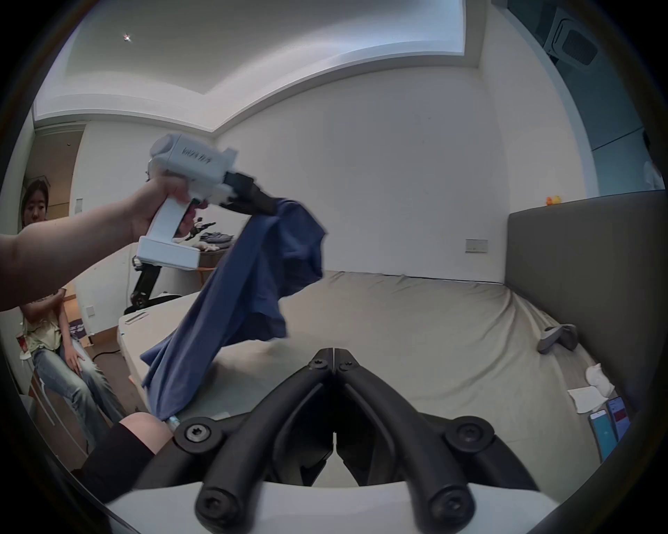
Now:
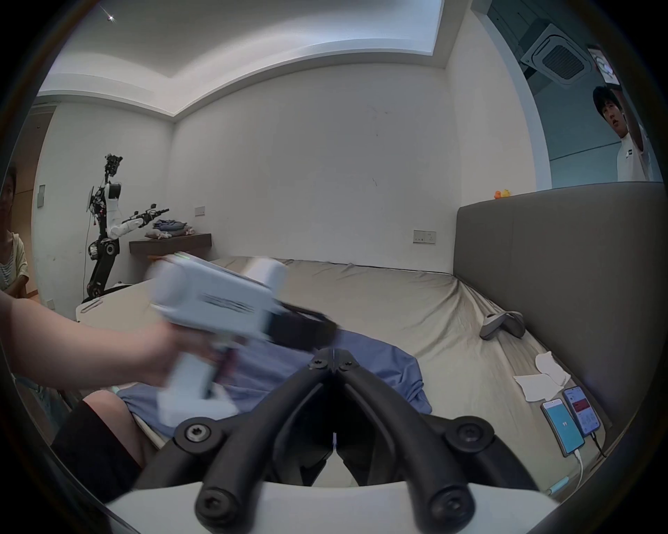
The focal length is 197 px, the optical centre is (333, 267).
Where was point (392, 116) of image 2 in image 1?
[434, 122]
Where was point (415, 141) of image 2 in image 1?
[460, 146]
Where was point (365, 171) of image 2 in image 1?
[414, 180]
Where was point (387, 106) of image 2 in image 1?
[428, 112]
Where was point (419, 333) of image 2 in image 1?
[482, 349]
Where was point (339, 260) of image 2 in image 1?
[391, 272]
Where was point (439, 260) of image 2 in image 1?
[492, 269]
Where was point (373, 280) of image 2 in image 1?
[428, 292]
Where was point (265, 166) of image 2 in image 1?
[311, 178]
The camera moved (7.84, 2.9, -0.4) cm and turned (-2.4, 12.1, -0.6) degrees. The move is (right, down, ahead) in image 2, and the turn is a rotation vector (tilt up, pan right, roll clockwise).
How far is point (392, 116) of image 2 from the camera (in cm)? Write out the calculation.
Same point in image 1: (434, 122)
Lens distortion: too large to triangulate
Estimated depth ≈ 120.8 cm
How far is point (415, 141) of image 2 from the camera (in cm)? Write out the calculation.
Same point in image 1: (460, 146)
Lens distortion: too large to triangulate
Estimated depth ≈ 121.8 cm
